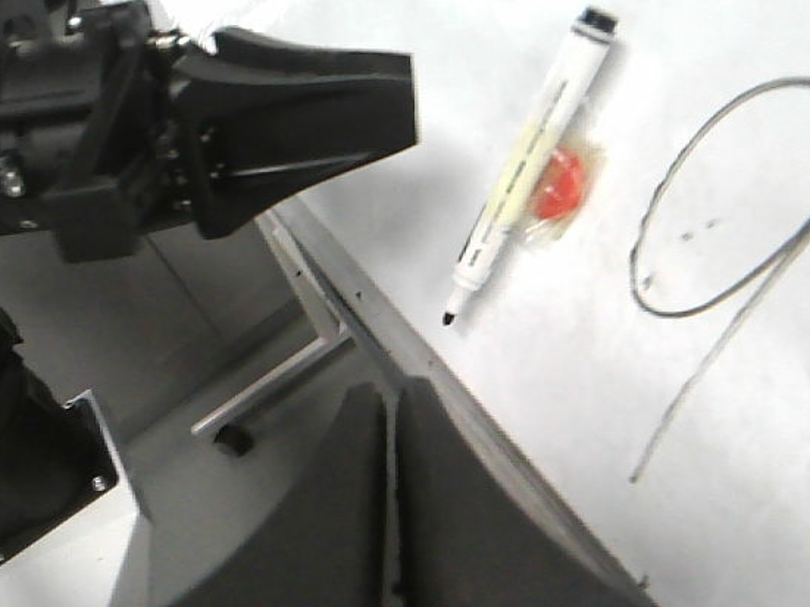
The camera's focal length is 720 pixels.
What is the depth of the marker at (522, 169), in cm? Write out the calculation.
Real size ≈ 14.7 cm
Opposite edges: (446, 324), (602, 11)
Size in pixels = √((602 − 446)² + (324 − 11)²) = 350 px
Distance from the camera = focal length × real size ÷ size in pixels = 720 × 14.7 ÷ 350 = 30.2 cm
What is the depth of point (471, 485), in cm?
8.1
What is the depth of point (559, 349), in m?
0.294
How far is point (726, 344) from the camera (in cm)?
24.3
